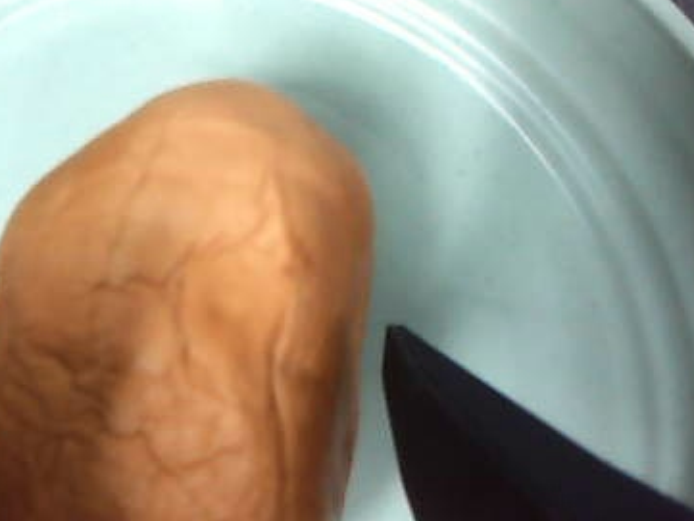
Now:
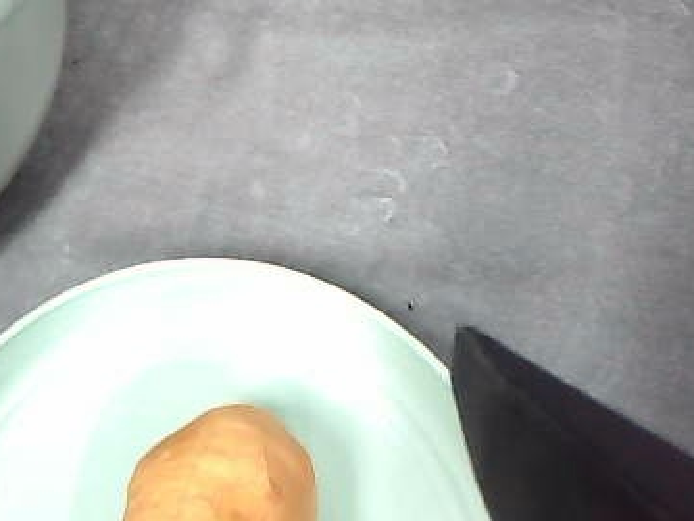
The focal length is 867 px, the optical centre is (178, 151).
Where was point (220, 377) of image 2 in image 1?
[183, 39]
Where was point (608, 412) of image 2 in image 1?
on the gripper
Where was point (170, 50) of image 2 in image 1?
out of view
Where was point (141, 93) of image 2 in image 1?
out of view
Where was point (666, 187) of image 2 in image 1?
out of view
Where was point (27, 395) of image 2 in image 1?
out of view
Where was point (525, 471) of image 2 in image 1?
on the gripper
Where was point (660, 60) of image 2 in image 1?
out of view
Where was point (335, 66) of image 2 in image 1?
out of view
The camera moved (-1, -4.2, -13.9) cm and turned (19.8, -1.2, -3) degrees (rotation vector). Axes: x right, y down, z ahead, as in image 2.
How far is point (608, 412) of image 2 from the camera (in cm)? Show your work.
Match in image 1: it moves with the camera, so can't triangulate
Estimated depth ~ 10.0 cm
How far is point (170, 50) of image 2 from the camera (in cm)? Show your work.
Match in image 1: out of view, so can't triangulate
Estimated depth ~ 38.1 cm
